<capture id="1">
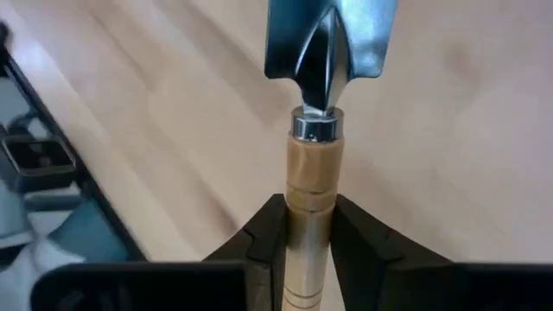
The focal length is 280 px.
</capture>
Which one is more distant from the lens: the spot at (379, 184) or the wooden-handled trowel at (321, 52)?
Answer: spot at (379, 184)
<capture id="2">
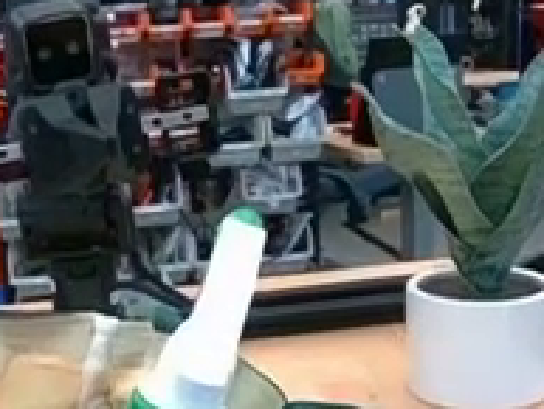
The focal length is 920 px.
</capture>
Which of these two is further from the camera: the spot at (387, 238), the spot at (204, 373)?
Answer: spot at (387, 238)
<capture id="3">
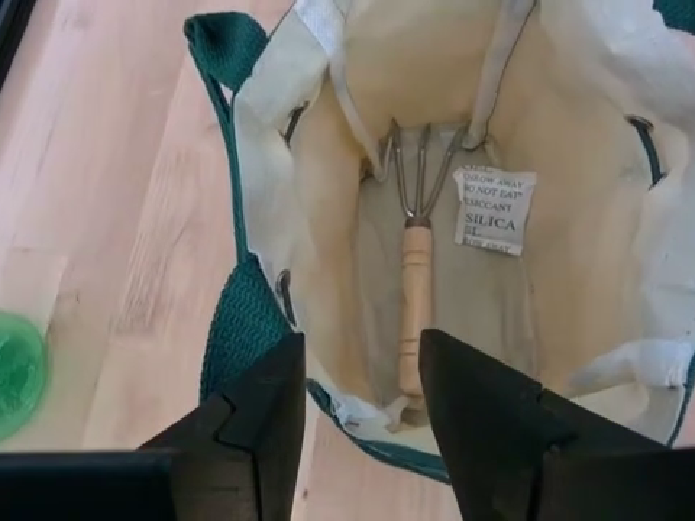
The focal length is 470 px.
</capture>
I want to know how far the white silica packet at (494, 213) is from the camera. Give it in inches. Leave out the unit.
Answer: 10.3
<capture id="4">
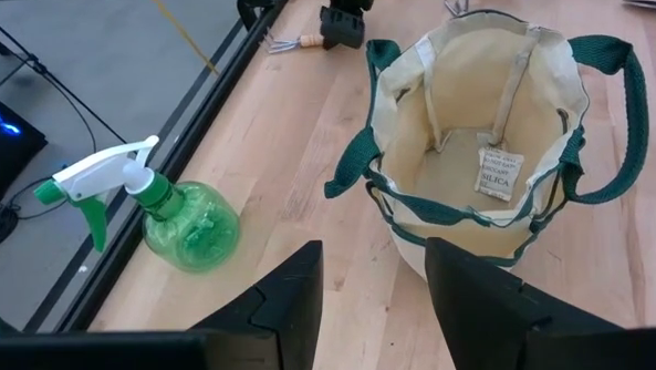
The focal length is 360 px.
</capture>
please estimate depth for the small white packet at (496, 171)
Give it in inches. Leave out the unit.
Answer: 13.5
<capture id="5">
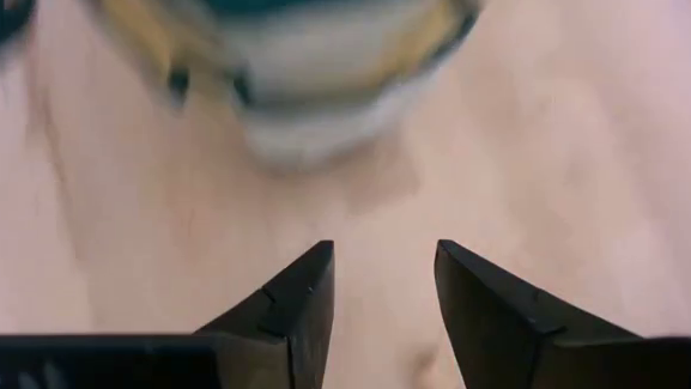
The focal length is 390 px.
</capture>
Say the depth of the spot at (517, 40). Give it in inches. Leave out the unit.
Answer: 10.7
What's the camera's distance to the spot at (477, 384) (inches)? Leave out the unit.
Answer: 3.2
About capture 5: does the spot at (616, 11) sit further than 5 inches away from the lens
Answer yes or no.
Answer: Yes
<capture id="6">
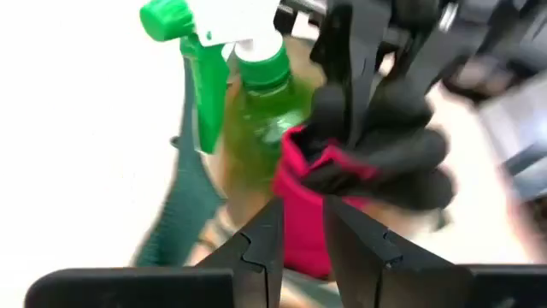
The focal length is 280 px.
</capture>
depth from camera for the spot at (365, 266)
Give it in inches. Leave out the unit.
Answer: 2.7
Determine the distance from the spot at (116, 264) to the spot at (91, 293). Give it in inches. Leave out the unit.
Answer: 8.6
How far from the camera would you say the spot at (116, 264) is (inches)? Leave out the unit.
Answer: 8.5
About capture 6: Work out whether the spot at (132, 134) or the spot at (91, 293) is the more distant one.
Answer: spot at (132, 134)
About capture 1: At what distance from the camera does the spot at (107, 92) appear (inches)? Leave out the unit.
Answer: 10.6
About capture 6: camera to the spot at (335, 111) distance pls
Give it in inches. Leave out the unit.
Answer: 5.7
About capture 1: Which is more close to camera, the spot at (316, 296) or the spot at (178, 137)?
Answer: spot at (316, 296)
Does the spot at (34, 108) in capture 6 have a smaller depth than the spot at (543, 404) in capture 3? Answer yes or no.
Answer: No
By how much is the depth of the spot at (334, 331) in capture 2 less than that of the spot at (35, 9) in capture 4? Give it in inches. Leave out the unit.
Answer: 102.9
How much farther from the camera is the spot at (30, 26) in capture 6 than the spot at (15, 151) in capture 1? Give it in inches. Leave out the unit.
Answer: 2.4
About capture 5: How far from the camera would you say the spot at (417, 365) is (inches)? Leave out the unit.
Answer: 8.3
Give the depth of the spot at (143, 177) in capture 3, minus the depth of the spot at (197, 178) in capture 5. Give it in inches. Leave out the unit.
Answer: 4.0
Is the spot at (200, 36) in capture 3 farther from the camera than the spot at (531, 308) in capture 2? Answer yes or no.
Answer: No
